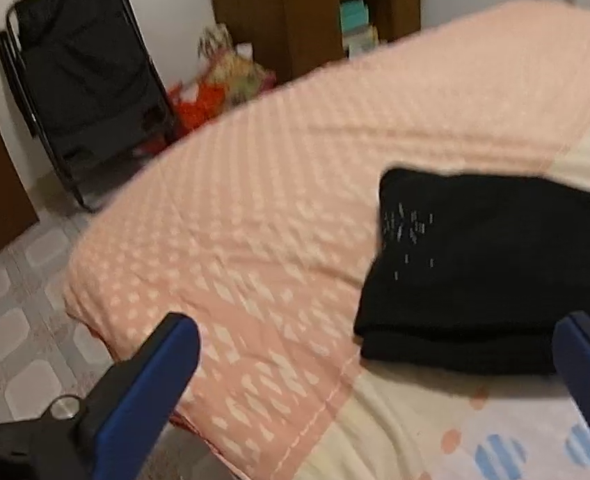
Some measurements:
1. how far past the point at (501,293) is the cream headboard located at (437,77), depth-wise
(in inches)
can't see any cream headboard
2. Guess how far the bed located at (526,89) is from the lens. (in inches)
20.0 in
